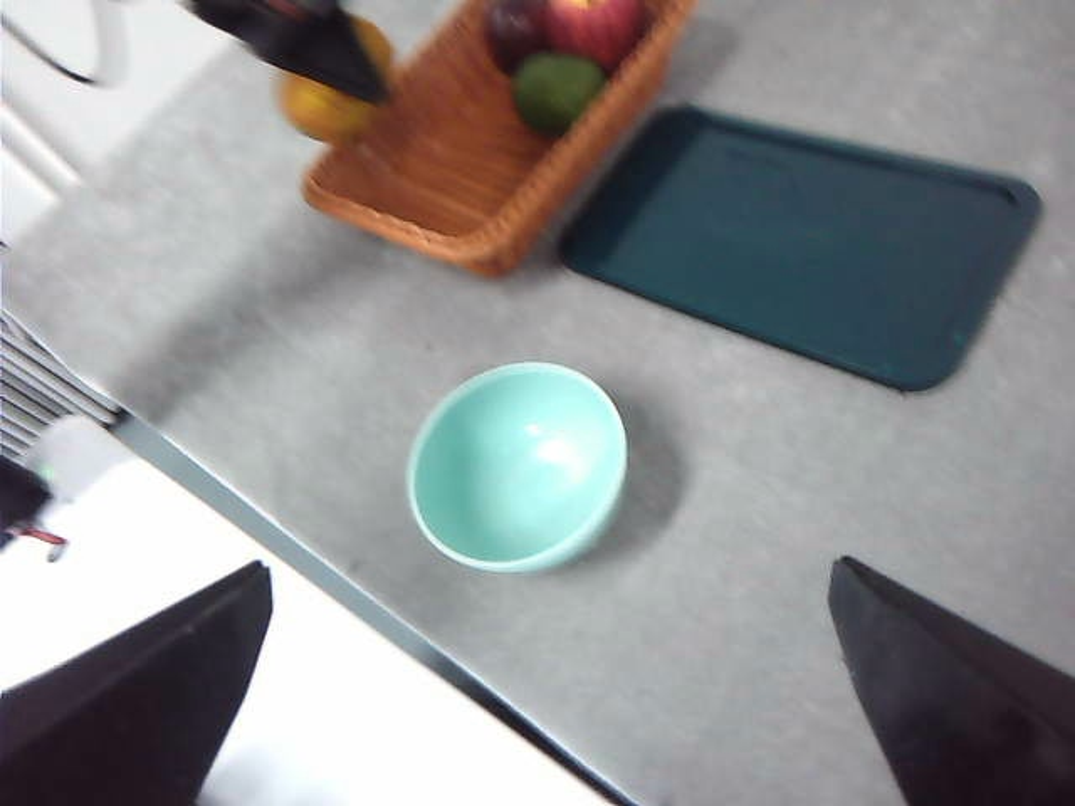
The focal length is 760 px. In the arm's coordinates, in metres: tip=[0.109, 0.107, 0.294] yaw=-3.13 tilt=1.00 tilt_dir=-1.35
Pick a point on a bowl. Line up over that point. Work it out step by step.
Bowl: pixel (516, 469)
Where the gripper would land: (737, 801)
Error right in the picture ~ -0.106 m
Error up in the picture ~ 0.176 m
Picture right, in the arm's axes = (cos(yaw), sin(yaw)) = (cos(-3.13), sin(-3.13)) = (-1.000, -0.012)
Picture up, in the arm's axes = (-sin(yaw), cos(yaw)) = (0.012, -1.000)
Move = error right * picture right + error up * picture up = -0.106 * (-1.000, -0.012) + 0.176 * (0.012, -1.000) = (0.108, -0.175) m
Target = tip + move = (0.109, 0.107) + (0.108, -0.175) = (0.217, -0.068) m
Distance to move = sqrt(0.108**2 + (-0.175)**2) = 0.206 m
Lined up before the move (within 0.02 m)? 0.206 >= 0.02, so no
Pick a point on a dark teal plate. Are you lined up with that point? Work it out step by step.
Dark teal plate: pixel (860, 259)
Where the gripper would land: (737, 801)
Error right in the picture ~ 0.112 m
Error up in the picture ~ 0.290 m
Picture right, in the arm's axes = (cos(yaw), sin(yaw)) = (cos(-3.13), sin(-3.13)) = (-1.000, -0.012)
Picture up, in the arm's axes = (-sin(yaw), cos(yaw)) = (0.012, -1.000)
Move = error right * picture right + error up * picture up = 0.112 * (-1.000, -0.012) + 0.290 * (0.012, -1.000) = (-0.109, -0.291) m
Target = tip + move = (0.109, 0.107) + (-0.109, -0.291) = (0.000, -0.184) m
Distance to move = sqrt((-0.109)**2 + (-0.291)**2) = 0.311 m
Lined up (within 0.02 m)? 0.311 >= 0.02, so no
